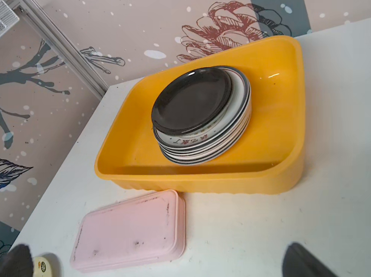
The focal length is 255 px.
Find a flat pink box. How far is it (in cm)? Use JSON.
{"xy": [130, 231], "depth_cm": 37.9}
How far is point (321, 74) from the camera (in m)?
0.405
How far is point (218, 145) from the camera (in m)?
0.376
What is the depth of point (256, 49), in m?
0.434
